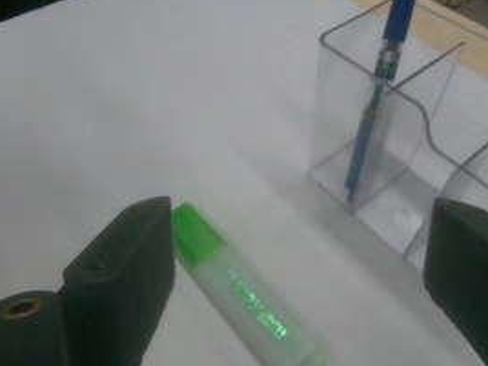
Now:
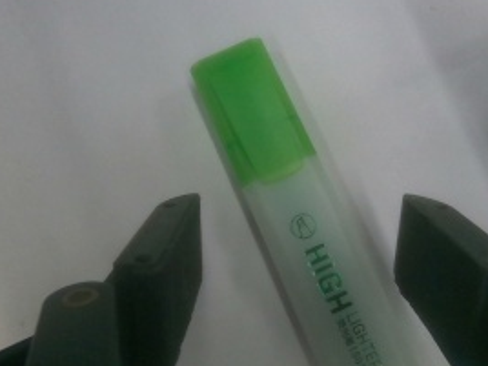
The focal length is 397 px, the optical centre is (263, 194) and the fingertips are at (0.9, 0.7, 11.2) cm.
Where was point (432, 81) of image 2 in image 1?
[278, 202]
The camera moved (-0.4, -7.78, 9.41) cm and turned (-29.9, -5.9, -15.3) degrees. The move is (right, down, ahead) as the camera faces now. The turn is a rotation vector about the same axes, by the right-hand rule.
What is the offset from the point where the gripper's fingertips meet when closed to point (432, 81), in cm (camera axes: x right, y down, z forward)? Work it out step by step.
Match in image 1: (278, 202)
Lens distortion: small
Without the rotation = (278, 202) rotated by (29.9, 5.9, 15.3) degrees = (352, -11)
Shift in y = -11 − 81 = -92 px
Pixels from centre = -11 − 194 = -205 px
Depth = (focal length × move down − pixels from centre × move ahead) ÷ shift = (397 × (-7.78) − (-205) × 9.41) ÷ (-92) = (-3088.66 − (-1929.05)) ÷ (-92) = -1159.61 ÷ (-92) = 12.6 cm
Right of the camera = (x − centre x) × depth ÷ focal length = (432 − 263) × 12.6 ÷ 397 = 5.4 cm
Down from the camera = (y − centre y) × depth ÷ focal length = (81 − 194) × 12.6 ÷ 397 = -3.6 cm
Offset = (right, down, depth) − fingertips = (5.4, -3.6, 12.6) − (0.9, 0.7, 11.2) = (4.5, -4.3, 1.4) cm
Between the fingers? no
